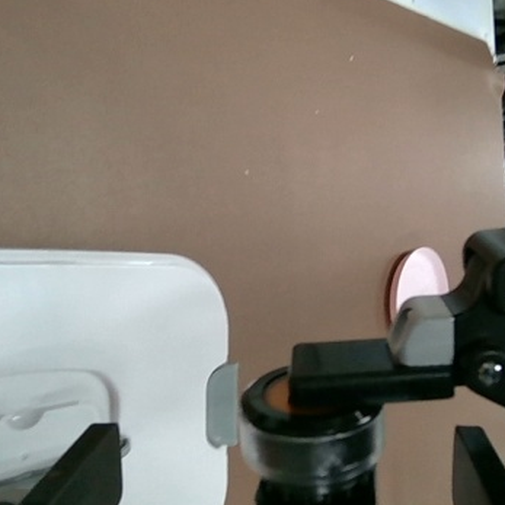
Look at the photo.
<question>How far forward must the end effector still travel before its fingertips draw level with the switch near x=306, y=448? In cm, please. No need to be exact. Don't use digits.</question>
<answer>one centimetre</answer>
